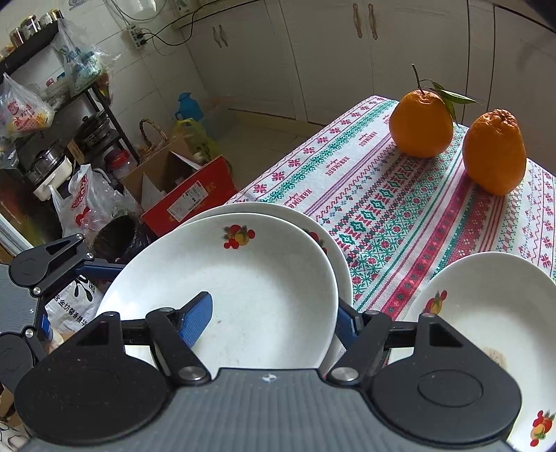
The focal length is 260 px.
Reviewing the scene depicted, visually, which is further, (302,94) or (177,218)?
(302,94)

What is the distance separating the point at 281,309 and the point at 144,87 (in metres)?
1.688

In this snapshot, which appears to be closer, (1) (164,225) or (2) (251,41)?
(1) (164,225)

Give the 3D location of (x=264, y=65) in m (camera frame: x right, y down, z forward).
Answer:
(-0.022, -0.876, 1.102)

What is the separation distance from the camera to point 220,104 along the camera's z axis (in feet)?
5.083

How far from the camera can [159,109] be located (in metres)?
1.425

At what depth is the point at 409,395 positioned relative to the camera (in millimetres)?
45

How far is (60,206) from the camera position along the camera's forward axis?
86.6 centimetres

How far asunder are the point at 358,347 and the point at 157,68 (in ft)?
5.849

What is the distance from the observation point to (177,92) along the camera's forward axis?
1446 millimetres

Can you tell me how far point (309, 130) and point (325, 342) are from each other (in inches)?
51.88

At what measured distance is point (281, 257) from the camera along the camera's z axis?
165mm

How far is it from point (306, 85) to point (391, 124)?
98.3cm

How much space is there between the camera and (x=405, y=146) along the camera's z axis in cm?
25.6

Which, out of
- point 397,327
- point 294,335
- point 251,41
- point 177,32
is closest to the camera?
point 397,327

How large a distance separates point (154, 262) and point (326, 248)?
127 mm

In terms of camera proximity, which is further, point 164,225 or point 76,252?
point 164,225

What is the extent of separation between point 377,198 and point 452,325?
14.3 cm

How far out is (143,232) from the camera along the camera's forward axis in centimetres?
79.7

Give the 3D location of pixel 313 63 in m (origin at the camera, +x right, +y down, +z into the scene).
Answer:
(0.193, -0.755, 0.918)

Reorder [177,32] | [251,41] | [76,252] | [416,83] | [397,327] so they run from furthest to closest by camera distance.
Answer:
1. [177,32]
2. [251,41]
3. [416,83]
4. [76,252]
5. [397,327]

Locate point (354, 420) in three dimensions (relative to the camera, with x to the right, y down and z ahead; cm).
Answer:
(1.7, 3.7, 4.1)

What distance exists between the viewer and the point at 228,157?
4.598 feet
